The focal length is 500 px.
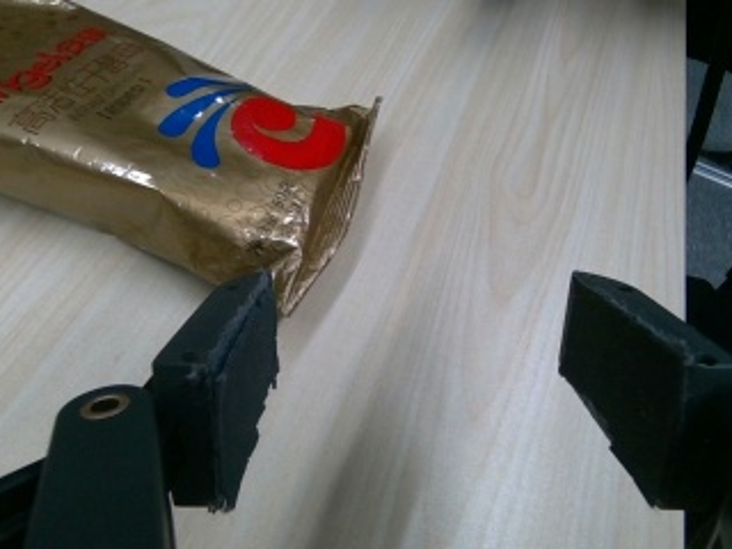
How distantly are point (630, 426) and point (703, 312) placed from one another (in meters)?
0.266

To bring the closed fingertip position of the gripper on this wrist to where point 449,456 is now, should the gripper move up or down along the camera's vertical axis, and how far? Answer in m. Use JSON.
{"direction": "down", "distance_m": 0.046}

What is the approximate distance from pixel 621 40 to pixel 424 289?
214 mm

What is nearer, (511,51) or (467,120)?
(467,120)

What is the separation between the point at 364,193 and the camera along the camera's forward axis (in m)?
0.190

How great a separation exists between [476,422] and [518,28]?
217 millimetres

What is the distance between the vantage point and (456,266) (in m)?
0.179

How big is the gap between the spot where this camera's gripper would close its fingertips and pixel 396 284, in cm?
5.8

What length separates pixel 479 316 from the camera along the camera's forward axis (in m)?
0.170

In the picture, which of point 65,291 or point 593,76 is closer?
point 65,291

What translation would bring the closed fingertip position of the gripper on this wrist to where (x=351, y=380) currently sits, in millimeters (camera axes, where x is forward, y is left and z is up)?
(39, 17, -25)

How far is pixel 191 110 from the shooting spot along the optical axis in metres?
0.161

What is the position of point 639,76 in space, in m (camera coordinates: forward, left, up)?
(0.260, -0.146, 0.106)

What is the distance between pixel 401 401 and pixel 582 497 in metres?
0.060

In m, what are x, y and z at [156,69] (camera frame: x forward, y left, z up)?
(0.170, 0.071, 0.070)

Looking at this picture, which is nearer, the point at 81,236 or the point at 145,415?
the point at 145,415

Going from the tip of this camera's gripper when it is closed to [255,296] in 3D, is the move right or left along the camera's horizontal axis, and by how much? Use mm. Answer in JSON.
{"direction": "left", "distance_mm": 32}

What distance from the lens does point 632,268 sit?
19.1cm

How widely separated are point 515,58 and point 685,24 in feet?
0.465

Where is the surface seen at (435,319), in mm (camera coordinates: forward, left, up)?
(167, -24, -15)

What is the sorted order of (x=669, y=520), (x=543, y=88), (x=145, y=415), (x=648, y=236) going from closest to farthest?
(x=145, y=415)
(x=669, y=520)
(x=648, y=236)
(x=543, y=88)

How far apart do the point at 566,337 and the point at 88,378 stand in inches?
4.98

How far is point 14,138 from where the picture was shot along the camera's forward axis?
141mm

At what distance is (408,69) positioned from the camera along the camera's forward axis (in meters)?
0.233

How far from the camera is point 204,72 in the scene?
0.175m

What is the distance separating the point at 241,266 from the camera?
148 mm

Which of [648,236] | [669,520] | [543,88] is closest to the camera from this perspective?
[669,520]
